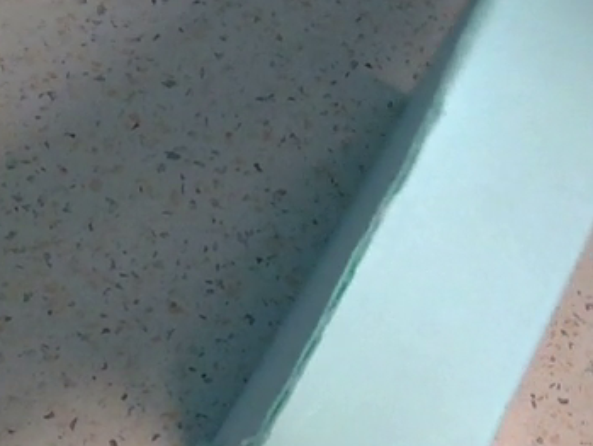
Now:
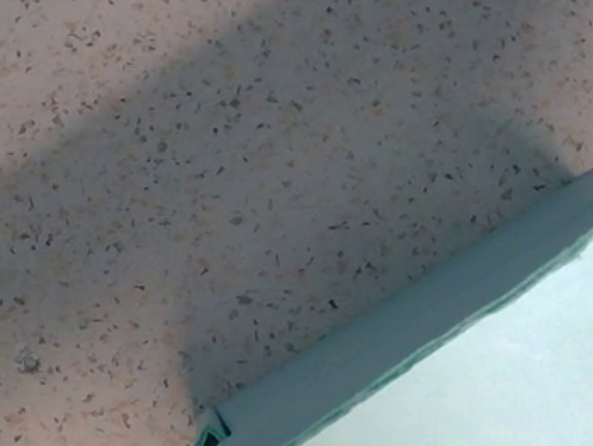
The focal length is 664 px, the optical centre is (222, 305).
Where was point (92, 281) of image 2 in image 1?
[23, 125]
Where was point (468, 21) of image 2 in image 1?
out of view
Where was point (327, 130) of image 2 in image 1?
[258, 12]
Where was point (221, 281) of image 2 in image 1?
[151, 137]
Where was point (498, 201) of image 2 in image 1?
[412, 92]
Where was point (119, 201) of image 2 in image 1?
[56, 54]
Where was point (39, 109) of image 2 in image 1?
out of view
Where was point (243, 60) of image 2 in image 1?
out of view
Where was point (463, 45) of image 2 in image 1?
out of view
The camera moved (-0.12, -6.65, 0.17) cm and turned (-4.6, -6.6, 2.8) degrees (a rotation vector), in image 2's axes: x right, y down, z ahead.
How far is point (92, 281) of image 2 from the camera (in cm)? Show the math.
Match in image 1: (23, 125)
Lens distortion: small
With the camera's turn undone = (23, 125) rotated by (4.6, 6.6, -2.8) degrees = (90, 81)
Parallax in y = 81 − 281 = -200 px
Pixels from centre = 81 − 305 = -224 px
Depth = (focal length × move down − pixels from centre × move ahead) / parallax = (664 × (-6.65) − (-224) × 0.17) / (-200) = (-4415.6 − (-38.08)) / (-200) = -4377.52 / (-200) = 21.9 cm
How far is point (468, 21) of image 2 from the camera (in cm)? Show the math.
Match in image 1: out of view, so can't triangulate
Depth by eye ≈ 23.2 cm
